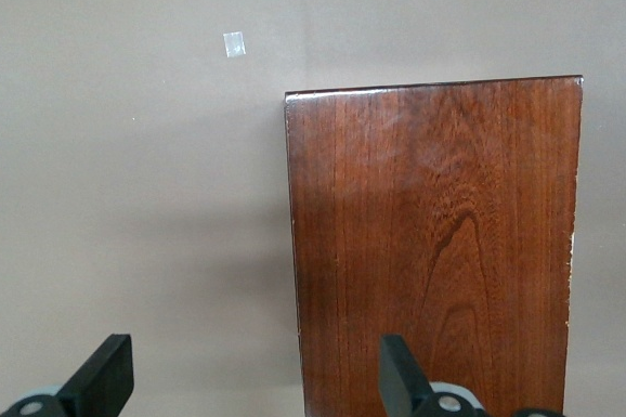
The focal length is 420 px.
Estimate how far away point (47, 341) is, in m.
0.606
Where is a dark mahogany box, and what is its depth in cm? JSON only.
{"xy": [438, 250], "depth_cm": 37.9}
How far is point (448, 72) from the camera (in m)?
0.556
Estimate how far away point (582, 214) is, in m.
0.593
